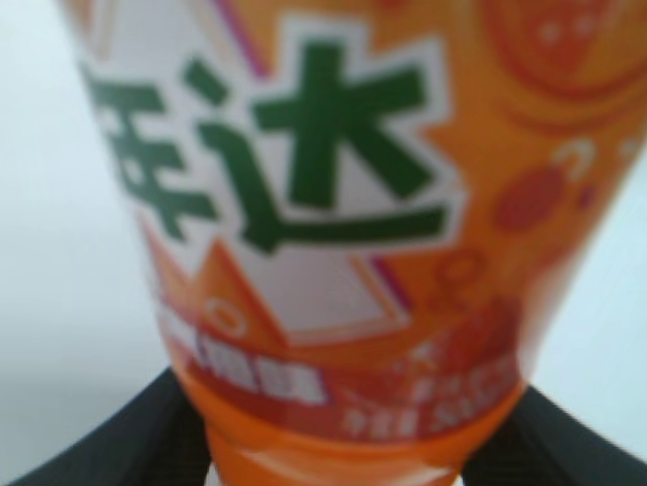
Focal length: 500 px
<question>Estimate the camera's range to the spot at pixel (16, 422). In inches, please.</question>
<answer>Depth: 6.5 inches.</answer>
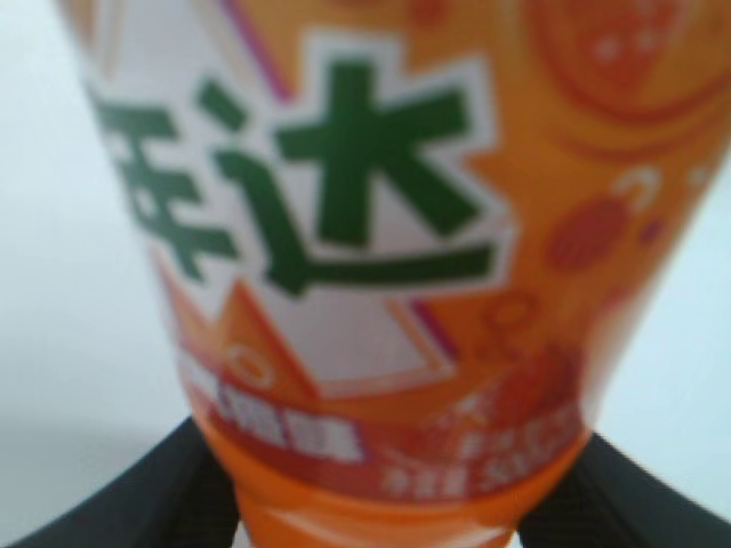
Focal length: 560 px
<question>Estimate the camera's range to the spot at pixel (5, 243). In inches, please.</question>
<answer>Depth: 9.2 inches.</answer>
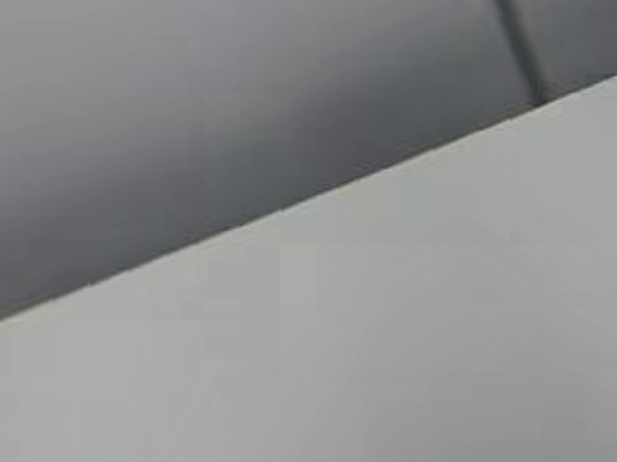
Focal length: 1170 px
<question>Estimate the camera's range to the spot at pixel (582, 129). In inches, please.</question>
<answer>Depth: 15.2 inches.</answer>
